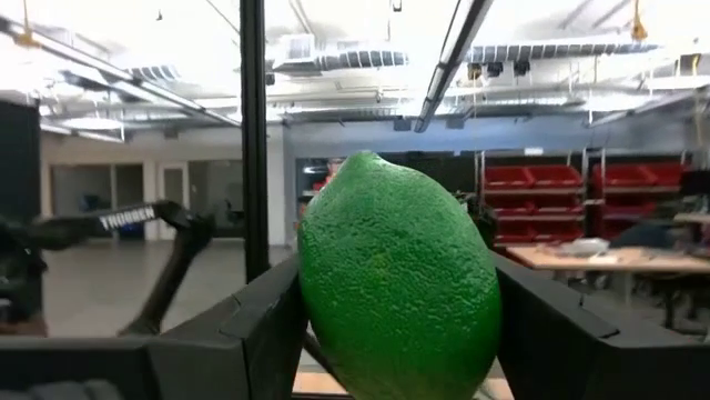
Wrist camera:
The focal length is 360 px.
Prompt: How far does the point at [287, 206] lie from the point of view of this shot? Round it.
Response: Estimated at 538 cm.

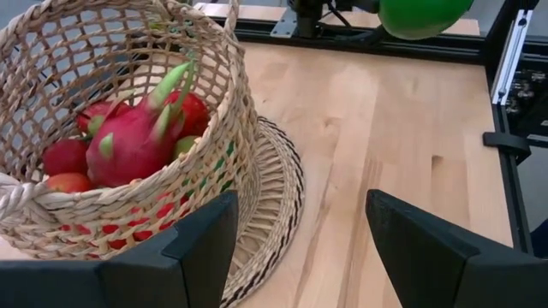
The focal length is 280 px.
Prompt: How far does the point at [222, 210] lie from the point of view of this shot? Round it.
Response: Estimated at 9 cm.

